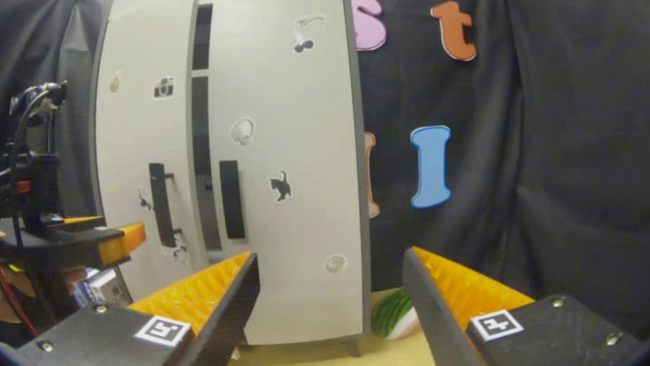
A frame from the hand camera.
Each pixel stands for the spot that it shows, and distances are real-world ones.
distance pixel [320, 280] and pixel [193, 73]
52 cm.
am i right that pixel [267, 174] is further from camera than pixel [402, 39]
No.
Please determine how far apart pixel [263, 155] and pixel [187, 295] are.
41 cm.
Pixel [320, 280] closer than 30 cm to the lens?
No.
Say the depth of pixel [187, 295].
11 cm.
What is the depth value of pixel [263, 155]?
50 cm.
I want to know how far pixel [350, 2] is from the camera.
48 cm.
